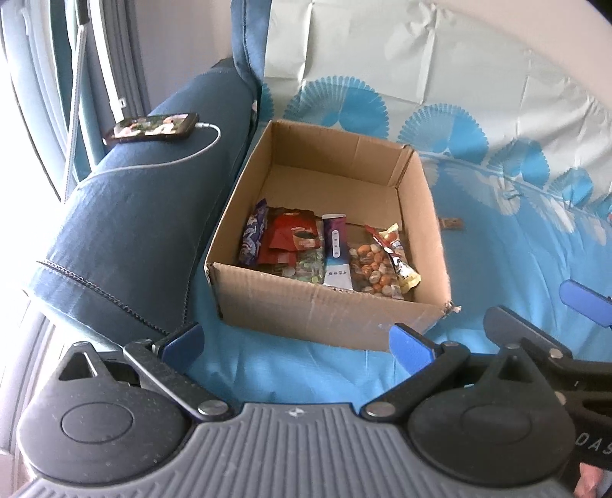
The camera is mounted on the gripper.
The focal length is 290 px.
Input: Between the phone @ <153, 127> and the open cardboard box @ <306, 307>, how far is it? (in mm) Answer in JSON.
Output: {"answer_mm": 364}
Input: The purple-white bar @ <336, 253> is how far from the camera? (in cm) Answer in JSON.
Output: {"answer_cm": 41.0}
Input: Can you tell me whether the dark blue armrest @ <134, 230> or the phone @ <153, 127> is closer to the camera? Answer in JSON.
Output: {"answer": "dark blue armrest"}
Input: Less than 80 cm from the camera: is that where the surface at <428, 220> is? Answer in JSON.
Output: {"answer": true}
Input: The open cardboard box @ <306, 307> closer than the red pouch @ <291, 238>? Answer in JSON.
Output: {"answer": true}
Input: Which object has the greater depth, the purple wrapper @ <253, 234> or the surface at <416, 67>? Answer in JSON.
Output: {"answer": "surface at <416, 67>"}
